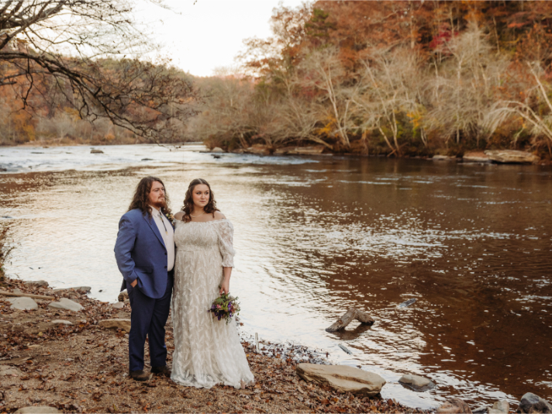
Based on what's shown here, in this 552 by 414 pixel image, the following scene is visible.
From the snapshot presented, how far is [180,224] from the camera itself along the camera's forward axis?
16.1ft

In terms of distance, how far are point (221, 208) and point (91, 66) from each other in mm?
12671

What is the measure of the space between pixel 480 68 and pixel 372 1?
2129 cm

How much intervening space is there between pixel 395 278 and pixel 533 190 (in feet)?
52.1

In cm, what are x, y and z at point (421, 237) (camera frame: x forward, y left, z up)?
(1434, -420, -89)

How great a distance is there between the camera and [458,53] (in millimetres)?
43038

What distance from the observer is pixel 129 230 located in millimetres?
4541

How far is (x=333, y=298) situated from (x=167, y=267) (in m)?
4.96

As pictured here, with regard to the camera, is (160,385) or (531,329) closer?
(160,385)

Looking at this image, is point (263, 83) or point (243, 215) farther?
point (263, 83)

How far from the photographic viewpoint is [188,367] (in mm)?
4880

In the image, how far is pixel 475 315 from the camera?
26.8 feet

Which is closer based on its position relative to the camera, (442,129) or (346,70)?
(442,129)

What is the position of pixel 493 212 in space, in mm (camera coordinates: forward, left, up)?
(17801, -7808, -209)

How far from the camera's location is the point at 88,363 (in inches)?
203

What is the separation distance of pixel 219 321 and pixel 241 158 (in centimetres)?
4627

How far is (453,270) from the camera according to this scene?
10877 mm

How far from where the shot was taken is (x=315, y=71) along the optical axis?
5006 cm

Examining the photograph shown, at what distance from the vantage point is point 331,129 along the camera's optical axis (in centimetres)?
5296

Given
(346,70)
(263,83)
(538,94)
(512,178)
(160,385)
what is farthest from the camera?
(263,83)

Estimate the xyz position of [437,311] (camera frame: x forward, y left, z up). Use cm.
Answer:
(839, -273, -176)

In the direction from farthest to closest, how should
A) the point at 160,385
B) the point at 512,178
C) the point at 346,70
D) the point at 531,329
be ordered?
the point at 346,70
the point at 512,178
the point at 531,329
the point at 160,385

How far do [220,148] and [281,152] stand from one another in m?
10.00
